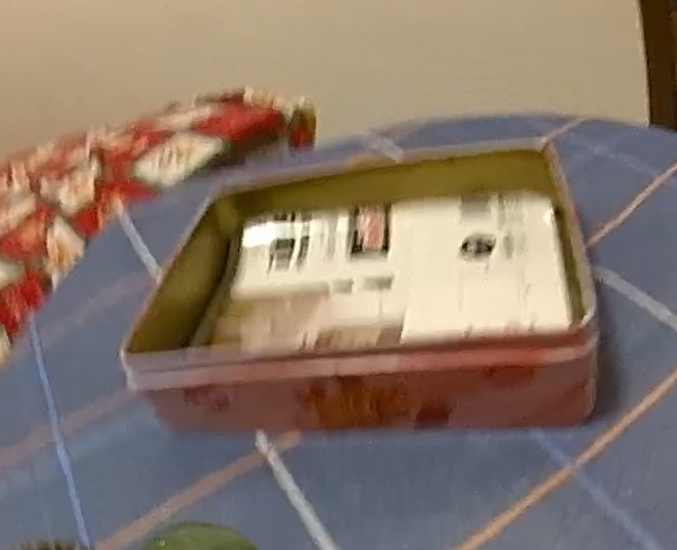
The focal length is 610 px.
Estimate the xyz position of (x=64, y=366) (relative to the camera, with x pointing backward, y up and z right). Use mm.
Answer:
(-325, -50, -160)

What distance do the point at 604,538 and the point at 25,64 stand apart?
205.8cm

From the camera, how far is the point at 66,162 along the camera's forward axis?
2.175 ft

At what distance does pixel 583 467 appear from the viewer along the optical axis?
0.201 metres

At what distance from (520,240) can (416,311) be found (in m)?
0.073

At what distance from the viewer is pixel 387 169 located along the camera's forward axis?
332mm

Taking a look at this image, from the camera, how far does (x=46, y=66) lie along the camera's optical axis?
1715mm

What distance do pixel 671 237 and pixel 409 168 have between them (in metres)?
0.146

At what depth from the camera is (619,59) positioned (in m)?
1.216

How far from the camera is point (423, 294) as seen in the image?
301 millimetres

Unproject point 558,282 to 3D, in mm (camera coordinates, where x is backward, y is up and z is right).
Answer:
(-276, 1, 105)

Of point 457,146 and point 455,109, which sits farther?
point 455,109

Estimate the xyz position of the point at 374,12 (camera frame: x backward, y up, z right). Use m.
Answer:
(-1.352, 0.632, 0.109)

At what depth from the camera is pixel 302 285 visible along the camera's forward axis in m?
0.331

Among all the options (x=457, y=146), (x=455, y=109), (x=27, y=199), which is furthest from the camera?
(x=455, y=109)

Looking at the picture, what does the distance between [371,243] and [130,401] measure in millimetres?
157

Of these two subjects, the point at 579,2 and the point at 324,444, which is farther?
the point at 579,2

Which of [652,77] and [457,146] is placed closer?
[457,146]

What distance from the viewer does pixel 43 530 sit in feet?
0.765

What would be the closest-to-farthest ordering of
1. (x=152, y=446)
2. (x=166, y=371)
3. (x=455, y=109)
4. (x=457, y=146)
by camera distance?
(x=166, y=371) → (x=152, y=446) → (x=457, y=146) → (x=455, y=109)

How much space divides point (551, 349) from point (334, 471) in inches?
3.79

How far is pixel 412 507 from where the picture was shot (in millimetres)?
206

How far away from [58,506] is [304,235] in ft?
0.671
